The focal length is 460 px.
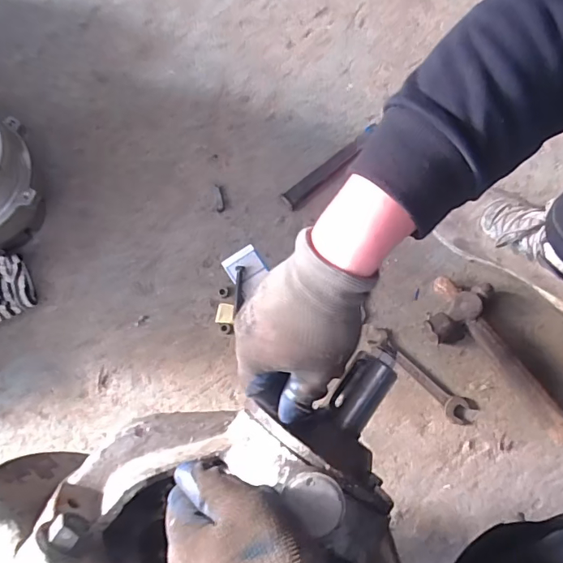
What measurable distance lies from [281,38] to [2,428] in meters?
0.785

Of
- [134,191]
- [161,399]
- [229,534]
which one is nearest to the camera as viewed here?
[229,534]

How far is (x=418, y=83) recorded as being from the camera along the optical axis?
311 mm

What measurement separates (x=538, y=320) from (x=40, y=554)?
26.23 inches

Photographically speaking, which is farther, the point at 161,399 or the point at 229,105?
the point at 229,105

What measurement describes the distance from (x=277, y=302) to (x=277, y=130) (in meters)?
0.544

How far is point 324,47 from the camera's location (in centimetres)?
82.8

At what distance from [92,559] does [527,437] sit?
22.33 inches

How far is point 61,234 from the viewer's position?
0.772m

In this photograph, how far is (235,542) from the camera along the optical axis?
241 millimetres

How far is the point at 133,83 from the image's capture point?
84.7 cm

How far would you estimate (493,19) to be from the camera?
288 mm

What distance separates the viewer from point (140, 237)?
0.758 meters

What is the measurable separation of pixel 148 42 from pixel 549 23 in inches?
29.79

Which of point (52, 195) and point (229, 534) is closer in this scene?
point (229, 534)

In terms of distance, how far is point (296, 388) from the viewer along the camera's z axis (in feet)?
1.145

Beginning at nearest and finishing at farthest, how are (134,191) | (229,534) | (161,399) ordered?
(229,534), (161,399), (134,191)

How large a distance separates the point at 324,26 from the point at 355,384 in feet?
2.259

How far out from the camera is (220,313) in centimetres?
70.4

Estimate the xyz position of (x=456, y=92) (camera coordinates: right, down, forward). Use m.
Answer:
(0.114, -0.123, 0.297)

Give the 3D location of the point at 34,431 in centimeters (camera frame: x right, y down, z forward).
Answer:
(-36.4, 22.3, 68.9)

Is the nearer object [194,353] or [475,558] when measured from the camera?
[475,558]

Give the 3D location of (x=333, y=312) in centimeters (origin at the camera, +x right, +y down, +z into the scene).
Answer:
(3.6, 2.2, 31.3)
